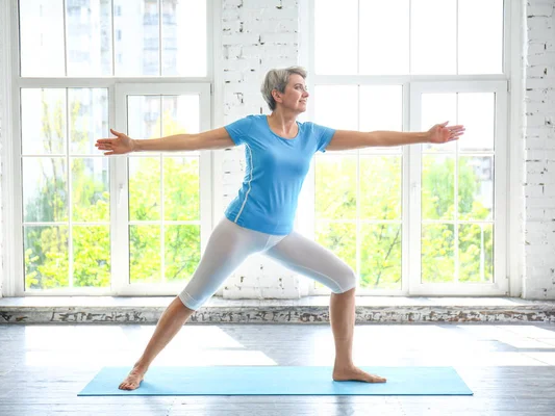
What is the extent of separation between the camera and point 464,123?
5216mm

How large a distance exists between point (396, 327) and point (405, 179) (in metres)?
1.09

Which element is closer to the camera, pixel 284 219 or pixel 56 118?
pixel 284 219

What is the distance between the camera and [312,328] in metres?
4.71

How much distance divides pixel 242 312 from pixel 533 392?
2099 mm

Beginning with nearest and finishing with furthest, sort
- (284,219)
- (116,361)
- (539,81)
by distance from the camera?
(284,219)
(116,361)
(539,81)

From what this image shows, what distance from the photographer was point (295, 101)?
3270mm

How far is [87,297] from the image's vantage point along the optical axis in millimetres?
5253

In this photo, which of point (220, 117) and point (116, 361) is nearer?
point (116, 361)

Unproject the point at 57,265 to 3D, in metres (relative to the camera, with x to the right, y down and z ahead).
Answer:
(-1.58, 0.42, 5.33)

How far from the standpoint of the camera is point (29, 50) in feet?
17.3

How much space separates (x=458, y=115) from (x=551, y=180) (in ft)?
2.53

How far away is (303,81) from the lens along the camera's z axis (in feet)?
11.0

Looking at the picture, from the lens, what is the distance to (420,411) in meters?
3.02

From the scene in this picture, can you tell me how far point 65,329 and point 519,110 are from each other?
3409mm

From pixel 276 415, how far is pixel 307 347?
119 centimetres

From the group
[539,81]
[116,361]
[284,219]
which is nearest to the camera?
[284,219]

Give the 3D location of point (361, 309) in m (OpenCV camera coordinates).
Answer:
(0.56, 0.67, 4.88)

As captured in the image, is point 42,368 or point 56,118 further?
point 56,118

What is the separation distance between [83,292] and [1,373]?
5.58ft

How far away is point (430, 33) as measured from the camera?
5173 mm

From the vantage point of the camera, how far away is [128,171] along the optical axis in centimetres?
527

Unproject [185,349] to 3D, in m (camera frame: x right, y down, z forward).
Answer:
(-0.51, 0.79, 4.14)
